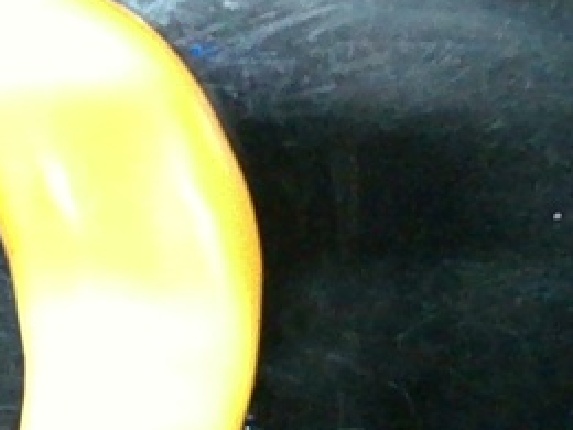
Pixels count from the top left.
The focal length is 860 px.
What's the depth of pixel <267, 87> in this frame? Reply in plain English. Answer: Approximately 14.8 cm.
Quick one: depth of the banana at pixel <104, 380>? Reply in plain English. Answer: Close to 12.9 cm.
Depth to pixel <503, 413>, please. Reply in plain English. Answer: Pixel <503, 413> sits about 16.5 cm away.
